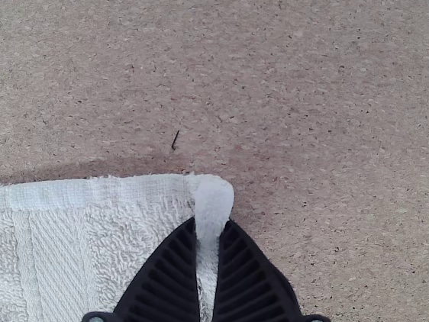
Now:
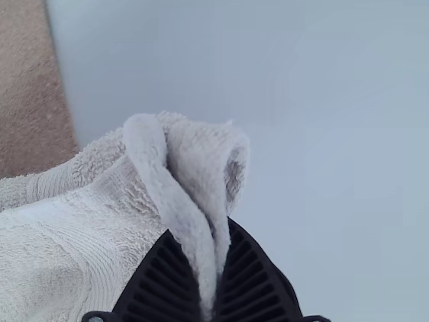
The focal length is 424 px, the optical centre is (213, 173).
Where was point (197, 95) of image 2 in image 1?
out of view
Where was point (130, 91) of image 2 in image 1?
out of view
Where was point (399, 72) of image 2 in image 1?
out of view
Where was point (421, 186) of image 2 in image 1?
out of view
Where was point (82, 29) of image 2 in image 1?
out of view
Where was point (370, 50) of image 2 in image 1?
out of view
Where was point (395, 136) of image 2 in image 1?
out of view
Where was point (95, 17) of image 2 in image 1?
out of view
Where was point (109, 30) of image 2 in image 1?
out of view
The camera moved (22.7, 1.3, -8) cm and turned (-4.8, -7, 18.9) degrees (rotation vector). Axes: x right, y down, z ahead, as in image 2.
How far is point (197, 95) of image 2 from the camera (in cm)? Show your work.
Match in image 1: out of view, so can't triangulate
Estimated depth ≈ 18.0 cm
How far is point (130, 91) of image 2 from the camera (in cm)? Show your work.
Match in image 1: out of view, so can't triangulate
Estimated depth ≈ 18.3 cm
